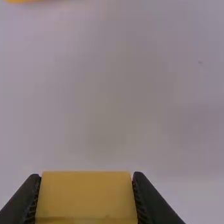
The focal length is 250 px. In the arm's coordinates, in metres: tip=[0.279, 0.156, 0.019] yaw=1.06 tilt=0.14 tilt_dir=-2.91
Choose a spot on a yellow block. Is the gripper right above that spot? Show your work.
Yellow block: pixel (85, 199)
Spot straight below the gripper: (87, 188)
Gap right in the picture ≈ 0.001 m
Gap up in the picture ≈ 0.007 m (measured in the arm's xy plane; from this camera angle, the point appears below the landing spot)
Picture right, in the arm's axes = (cos(yaw), sin(yaw)) = (cos(1.06), sin(1.06)) = (0.489, 0.872)
Picture up, in the arm's axes = (-sin(yaw), cos(yaw)) = (-0.872, 0.489)
Move = gap right * picture right + gap up * picture up = 0.001 * (0.489, 0.872) + 0.007 * (-0.872, 0.489) = (-0.006, 0.004) m
New position = tip + move = (0.279, 0.156) + (-0.006, 0.004) = (0.273, 0.160) m
Distance to move = sqrt((-0.006)^2 + 0.004^2) = 0.007 m
Lined up (within 0.02 m)? 0.007 < 0.02, so yes
